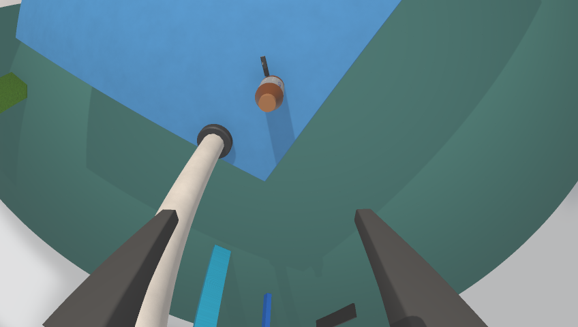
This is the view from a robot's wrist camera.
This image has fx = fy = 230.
How far back from the lens is the bottle at (270, 93) (m)?
0.39
Of the spot at pixel (199, 277) and the battery at (264, 65), which has the smaller depth?
battery at (264, 65)
Give the depth of the spot at pixel (347, 274) relative to the camera. Measure in m.
2.11
distance camera the spot at pixel (245, 266)
Measure in m.
2.02
The spot at pixel (379, 143) and the spot at pixel (356, 261): which one is nearer to the camera?
spot at pixel (379, 143)
